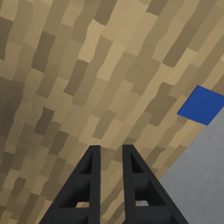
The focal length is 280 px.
Q: Say the depth of the tile at (202,105). I need it in millimetres. A rough figure will do. Answer in a sentence.
A: The tile at (202,105) sits about 501 mm away.
Q: How much distance separates the camera from the surface at (182,63) in millimetres? A rough figure will do. Tell me briefly.
A: About 454 mm from the camera.
Q: Which is closer: the surface at (52,193), the surface at (187,124)? Tell me briefly.
A: The surface at (187,124), I think.
Q: What's the z-distance of the surface at (55,34) from the camera in millimetres? A rough figure will do. Tell me briefly.
A: Roughly 425 mm from the viewpoint.
